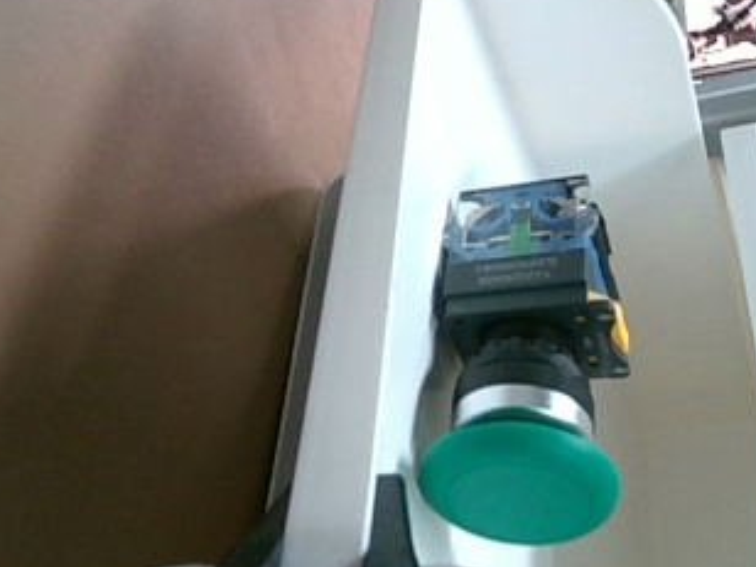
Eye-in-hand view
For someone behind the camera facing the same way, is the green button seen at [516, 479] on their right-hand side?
Yes.

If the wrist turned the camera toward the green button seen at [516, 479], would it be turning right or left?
Right.

